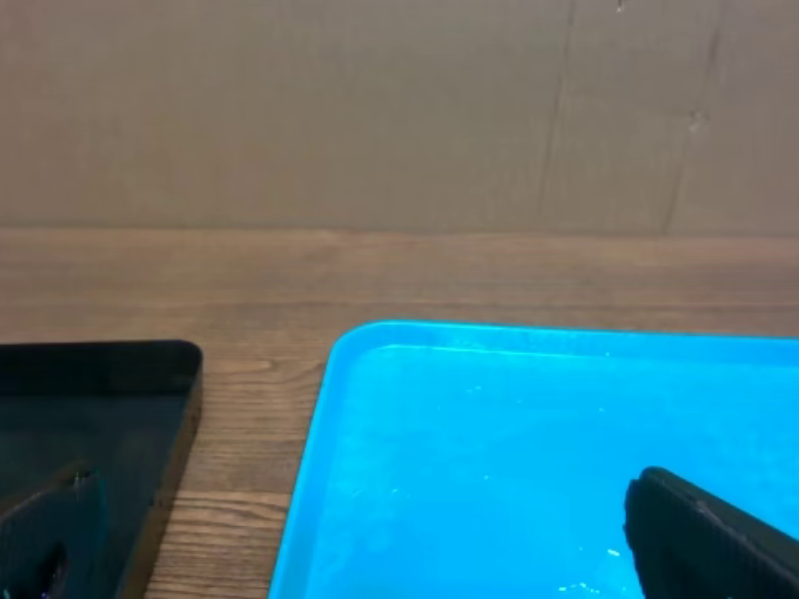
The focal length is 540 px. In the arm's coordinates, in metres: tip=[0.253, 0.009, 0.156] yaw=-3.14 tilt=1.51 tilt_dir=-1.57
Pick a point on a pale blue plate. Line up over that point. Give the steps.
Pale blue plate: pixel (490, 426)
Going straight down, the gripper lands: below the image
Error right in the image: about 0.077 m
Error up in the image: about 0.189 m
Image right, in the arm's axes = (cos(yaw), sin(yaw)) = (cos(-3.14), sin(-3.14)) = (-1.000, -0.002)
Image up, in the arm's axes = (-sin(yaw), cos(yaw)) = (0.002, -1.000)
Move = error right * image right + error up * image up = 0.077 * (-1.000, -0.002) + 0.189 * (0.002, -1.000) = (-0.077, -0.189) m
Goal = tip + move = (0.253, 0.009) + (-0.077, -0.189) = (0.176, -0.180) m
Distance to move = sqrt((-0.077)^2 + (-0.189)^2) = 0.204 m
Already lined up (within 0.02 m)? 0.204 >= 0.02, so no
